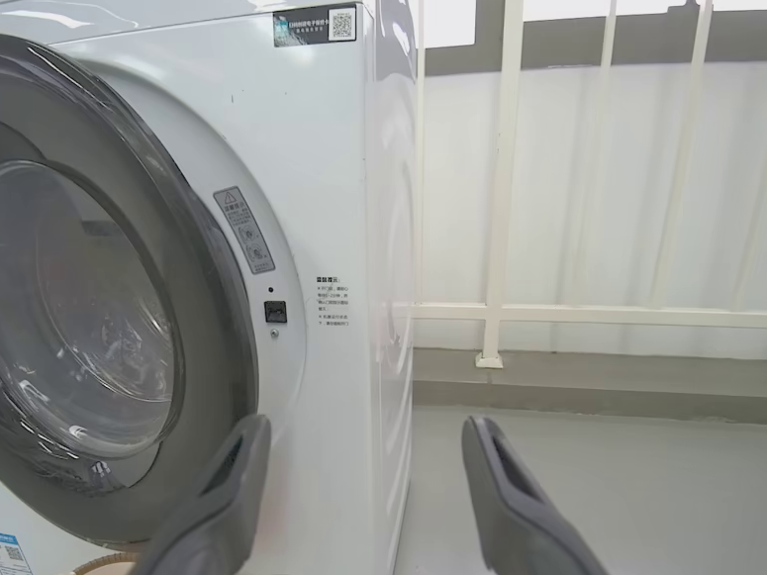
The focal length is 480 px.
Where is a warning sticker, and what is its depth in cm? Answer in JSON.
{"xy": [229, 199], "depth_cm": 44.8}
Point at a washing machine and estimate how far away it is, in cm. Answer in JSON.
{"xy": [124, 156], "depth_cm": 38.2}
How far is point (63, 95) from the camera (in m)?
0.38
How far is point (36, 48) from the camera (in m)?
0.37
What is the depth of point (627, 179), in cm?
114.4
